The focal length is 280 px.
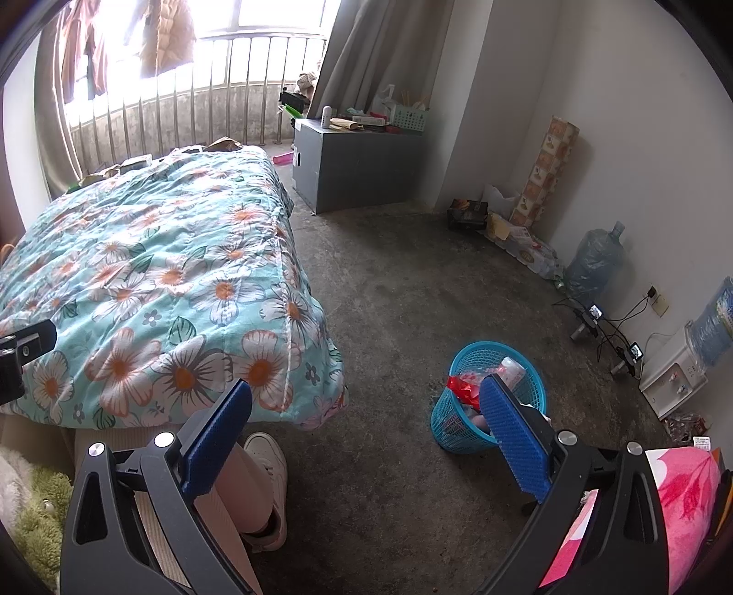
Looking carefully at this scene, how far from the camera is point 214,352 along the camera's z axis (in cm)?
18.4

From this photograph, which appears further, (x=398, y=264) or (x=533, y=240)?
(x=533, y=240)

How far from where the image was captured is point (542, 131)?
1253mm

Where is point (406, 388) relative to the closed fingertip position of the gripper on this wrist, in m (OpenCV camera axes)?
(0.118, 0.201, 0.627)

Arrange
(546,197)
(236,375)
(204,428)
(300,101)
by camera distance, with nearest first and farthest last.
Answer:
(204,428), (236,375), (546,197), (300,101)

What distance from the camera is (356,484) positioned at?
0.555 metres

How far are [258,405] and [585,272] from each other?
1527mm

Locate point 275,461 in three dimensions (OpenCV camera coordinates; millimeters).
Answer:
(-189, 338, 512)

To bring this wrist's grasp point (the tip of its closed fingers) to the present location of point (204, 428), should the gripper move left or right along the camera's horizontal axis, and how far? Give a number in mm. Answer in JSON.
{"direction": "left", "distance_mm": 51}

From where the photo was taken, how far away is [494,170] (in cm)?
147.8

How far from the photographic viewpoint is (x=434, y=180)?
143.4 cm

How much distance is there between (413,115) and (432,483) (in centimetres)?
154.8

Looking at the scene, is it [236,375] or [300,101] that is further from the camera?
[300,101]

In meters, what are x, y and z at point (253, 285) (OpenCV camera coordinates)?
(-0.098, -0.016, 0.237)

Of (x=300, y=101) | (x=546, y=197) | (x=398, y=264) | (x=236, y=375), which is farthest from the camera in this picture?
(x=300, y=101)

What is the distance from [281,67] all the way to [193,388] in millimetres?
2525

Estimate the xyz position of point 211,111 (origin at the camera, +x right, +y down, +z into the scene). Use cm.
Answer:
(-123.5, -155.8, 165.2)

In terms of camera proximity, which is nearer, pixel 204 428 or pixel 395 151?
pixel 204 428

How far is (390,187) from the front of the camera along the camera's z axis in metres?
1.434

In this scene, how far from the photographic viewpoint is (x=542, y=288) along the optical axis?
3.982ft

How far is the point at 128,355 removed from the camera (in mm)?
160

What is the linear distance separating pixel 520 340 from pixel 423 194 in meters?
1.004

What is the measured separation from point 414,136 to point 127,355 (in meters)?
1.482

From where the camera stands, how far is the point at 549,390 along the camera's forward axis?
0.802 meters

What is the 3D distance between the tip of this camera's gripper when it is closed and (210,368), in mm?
123

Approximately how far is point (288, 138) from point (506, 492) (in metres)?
2.774

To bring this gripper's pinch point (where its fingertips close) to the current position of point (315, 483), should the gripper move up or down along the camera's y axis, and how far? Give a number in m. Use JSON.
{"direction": "down", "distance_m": 0.374}
